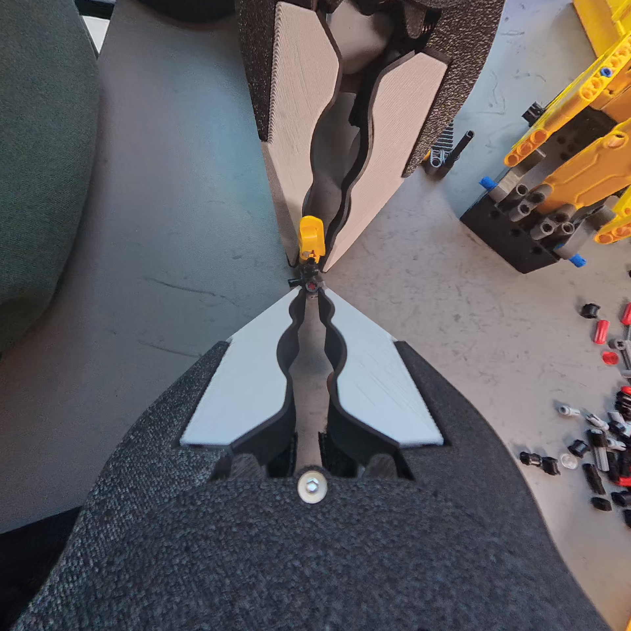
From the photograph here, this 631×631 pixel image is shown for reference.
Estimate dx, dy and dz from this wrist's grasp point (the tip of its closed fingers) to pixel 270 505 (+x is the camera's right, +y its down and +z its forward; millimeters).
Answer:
(-8, 49, -104)

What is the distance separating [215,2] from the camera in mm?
179

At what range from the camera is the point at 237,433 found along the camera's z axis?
6.5 cm

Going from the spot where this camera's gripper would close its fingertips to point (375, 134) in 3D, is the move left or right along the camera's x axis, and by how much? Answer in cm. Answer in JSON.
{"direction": "right", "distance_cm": 2.6}

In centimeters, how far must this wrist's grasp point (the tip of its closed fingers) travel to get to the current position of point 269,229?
5.2

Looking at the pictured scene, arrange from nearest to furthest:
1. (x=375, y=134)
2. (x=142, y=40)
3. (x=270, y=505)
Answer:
1. (x=270, y=505)
2. (x=375, y=134)
3. (x=142, y=40)

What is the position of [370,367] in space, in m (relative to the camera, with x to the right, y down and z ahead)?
(0.017, 0.017, 0.084)

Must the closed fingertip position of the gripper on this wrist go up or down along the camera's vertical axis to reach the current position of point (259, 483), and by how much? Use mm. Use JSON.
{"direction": "down", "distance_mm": 47}

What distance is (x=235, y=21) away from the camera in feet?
0.62

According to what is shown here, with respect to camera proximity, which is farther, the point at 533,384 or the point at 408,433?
the point at 533,384

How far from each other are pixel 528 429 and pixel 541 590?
0.519 feet

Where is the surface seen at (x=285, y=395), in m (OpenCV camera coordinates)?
(-0.008, 0.023, 0.075)

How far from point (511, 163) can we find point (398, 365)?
0.14 m

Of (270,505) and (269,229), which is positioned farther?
(269,229)

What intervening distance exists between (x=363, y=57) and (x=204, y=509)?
16.9 centimetres

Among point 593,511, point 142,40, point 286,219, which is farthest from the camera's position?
point 142,40

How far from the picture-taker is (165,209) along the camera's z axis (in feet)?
0.54

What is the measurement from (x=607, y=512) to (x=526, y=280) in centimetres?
14.5

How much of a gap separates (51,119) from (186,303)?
0.11m

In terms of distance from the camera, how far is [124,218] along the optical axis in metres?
0.16

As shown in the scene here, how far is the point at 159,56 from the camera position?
0.590ft

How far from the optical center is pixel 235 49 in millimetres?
185

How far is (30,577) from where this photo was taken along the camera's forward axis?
115 mm

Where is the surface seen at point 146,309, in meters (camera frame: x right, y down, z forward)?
(-0.099, -0.004, 0.155)

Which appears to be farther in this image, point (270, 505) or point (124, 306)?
point (124, 306)

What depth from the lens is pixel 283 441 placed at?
74 millimetres

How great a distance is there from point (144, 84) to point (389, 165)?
179 mm
